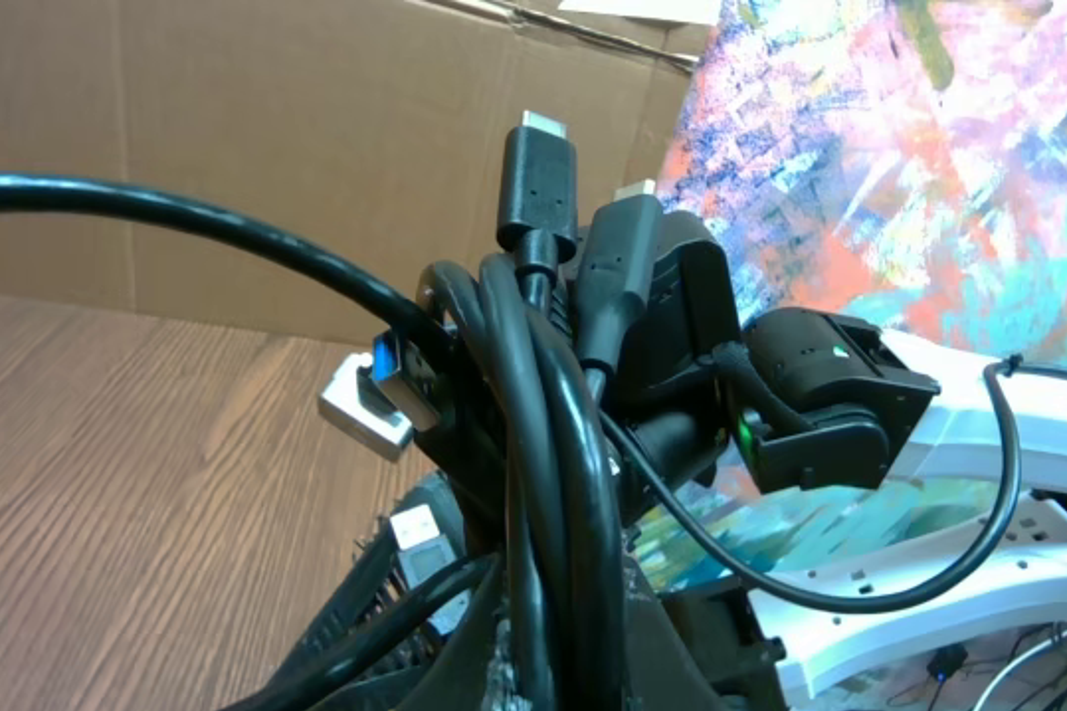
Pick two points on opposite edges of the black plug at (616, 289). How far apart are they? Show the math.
Real size: about 2.4 cm
Edge pixels: (577, 283), (645, 294)
Size in the image = sqrt((645 - 577)^2 + (294 - 283)^2) = 69 px
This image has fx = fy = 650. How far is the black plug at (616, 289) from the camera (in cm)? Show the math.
Depth = focal length * real size / size in the image = 650 * 2.4 / 69 = 22.6 cm
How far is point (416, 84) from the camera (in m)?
0.699
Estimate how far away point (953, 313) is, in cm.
100.8
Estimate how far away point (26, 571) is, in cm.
46.8
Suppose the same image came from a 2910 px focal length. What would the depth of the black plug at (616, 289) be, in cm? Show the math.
Depth = focal length * real size / size in the image = 2910 * 2.4 / 69 = 101.2 cm
